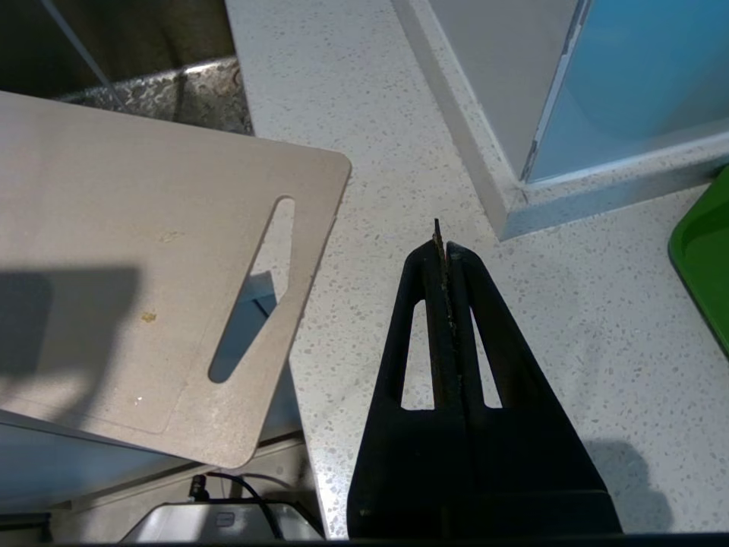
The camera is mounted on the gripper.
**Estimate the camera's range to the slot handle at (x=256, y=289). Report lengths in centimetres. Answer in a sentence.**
The distance between the lens and the slot handle at (x=256, y=289) is 37.1 centimetres.

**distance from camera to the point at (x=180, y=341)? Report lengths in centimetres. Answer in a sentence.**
The camera is separated from the point at (x=180, y=341) by 34.7 centimetres.

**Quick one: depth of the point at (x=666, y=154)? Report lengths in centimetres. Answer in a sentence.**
The distance between the lens and the point at (x=666, y=154) is 34.2 centimetres.

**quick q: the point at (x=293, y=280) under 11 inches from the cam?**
No

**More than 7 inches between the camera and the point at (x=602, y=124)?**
Yes

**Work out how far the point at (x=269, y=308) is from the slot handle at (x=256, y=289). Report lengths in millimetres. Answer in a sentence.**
The point at (x=269, y=308) and the slot handle at (x=256, y=289) are 18 millimetres apart.

